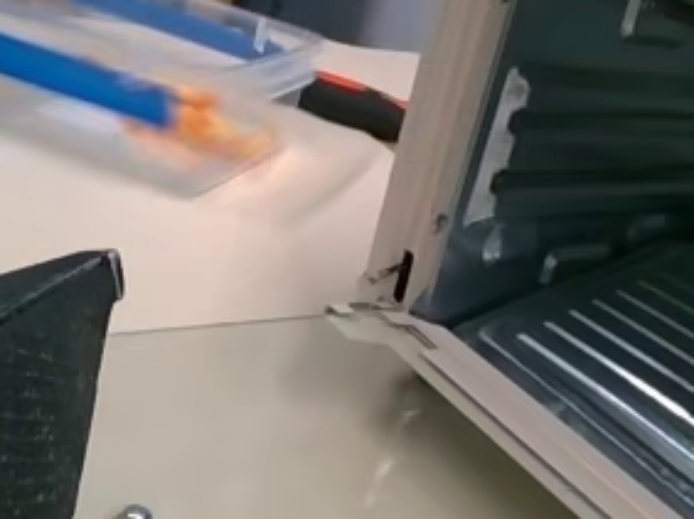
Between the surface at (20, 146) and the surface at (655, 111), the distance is 31 cm.
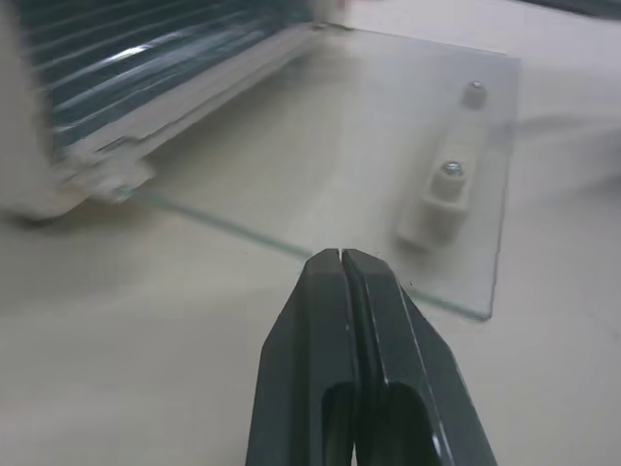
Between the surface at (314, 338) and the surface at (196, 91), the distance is 16 cm.
